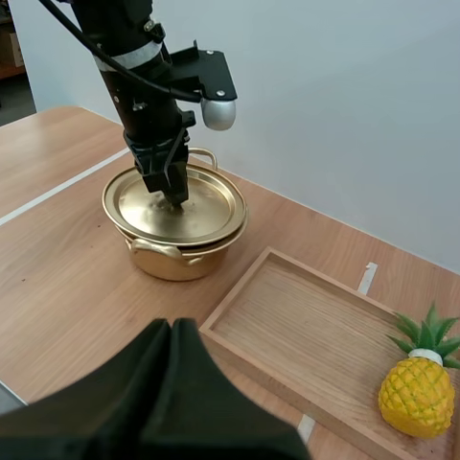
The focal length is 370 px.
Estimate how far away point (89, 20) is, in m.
0.273
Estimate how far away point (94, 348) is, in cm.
37.6
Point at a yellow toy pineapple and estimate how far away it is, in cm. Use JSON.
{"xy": [416, 393], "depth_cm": 31.3}
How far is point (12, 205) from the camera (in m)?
0.521
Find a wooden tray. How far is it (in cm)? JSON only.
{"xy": [294, 330], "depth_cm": 41.2}
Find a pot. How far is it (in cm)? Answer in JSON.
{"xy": [175, 243], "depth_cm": 38.7}
